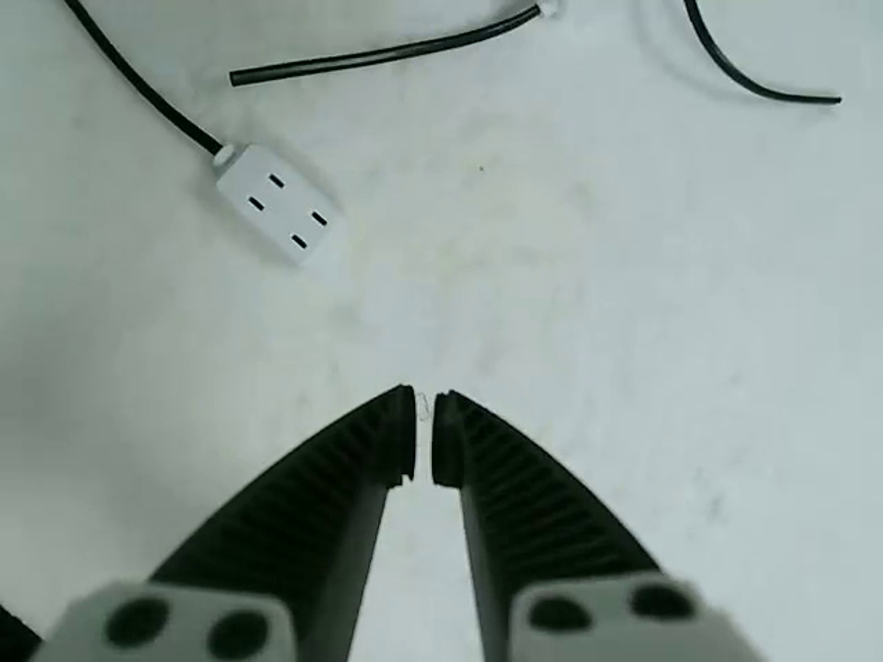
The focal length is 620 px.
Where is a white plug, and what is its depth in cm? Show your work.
Location: (268, 192)
Edges: (221, 150), (322, 240)
Apparent size = √((322 - 221)² + (240 - 150)²) = 135 px
Real size ≈ 5.5 cm
Depth = focal length × real size / apparent size = 620 × 5.5 / 135 = 25.3 cm
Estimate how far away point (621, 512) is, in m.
0.302
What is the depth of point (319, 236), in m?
0.247
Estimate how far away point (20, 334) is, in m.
0.251
